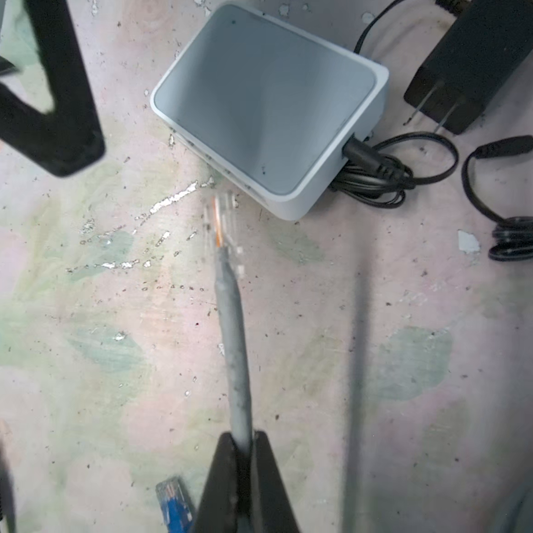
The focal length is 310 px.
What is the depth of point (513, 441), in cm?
14.8
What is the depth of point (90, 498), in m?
0.182
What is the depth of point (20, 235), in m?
0.203
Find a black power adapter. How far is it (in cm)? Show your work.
Position in the image: (492, 36)
Endpoints: (447, 31), (508, 77)
Size in pixels = √((508 - 447)² + (77 - 31)²) = 76 px
Actual size ≈ 3.3 cm
Distance from the camera = focal length · actual size / size in pixels = 310 · 3.3 / 76 = 13.5 cm
